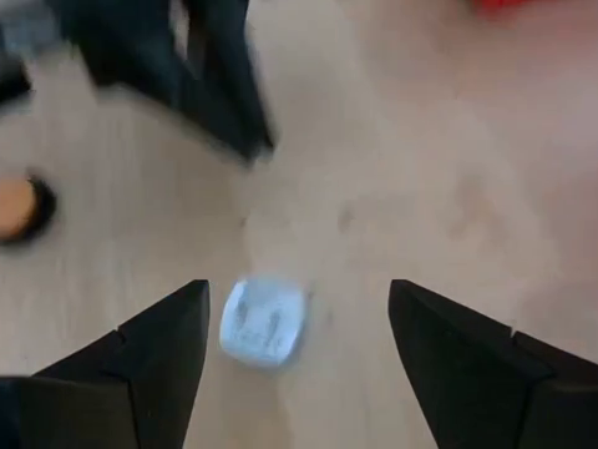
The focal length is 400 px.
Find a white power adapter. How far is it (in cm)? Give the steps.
Location: (262, 326)
Endpoints: (223, 313), (302, 331)
Apparent size = √((302 - 223)² + (331 - 313)²) = 81 px
True size ≈ 3.0 cm
Depth = focal length · true size / apparent size = 400 · 3.0 / 81 = 14.8 cm
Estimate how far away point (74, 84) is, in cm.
25.4
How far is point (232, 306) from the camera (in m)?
0.15
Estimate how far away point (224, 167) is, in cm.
21.8
